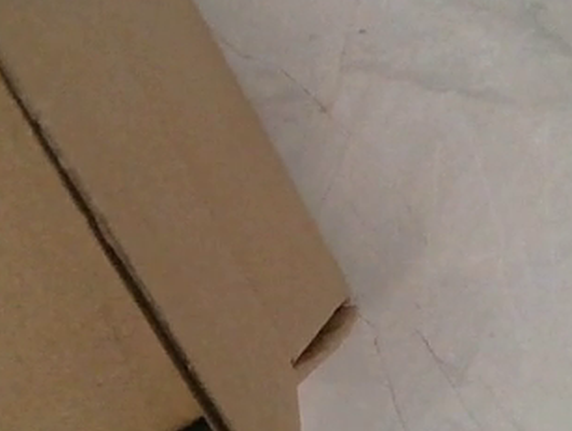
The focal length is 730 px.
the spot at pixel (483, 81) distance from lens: 26.9 cm
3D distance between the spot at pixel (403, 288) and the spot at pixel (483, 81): 8.1 cm
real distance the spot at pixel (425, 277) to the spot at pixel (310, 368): 5.4 cm
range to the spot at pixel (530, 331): 26.3 cm
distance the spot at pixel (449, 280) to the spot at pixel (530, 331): 3.4 cm
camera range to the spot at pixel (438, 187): 27.0 cm
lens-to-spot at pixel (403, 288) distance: 27.0 cm
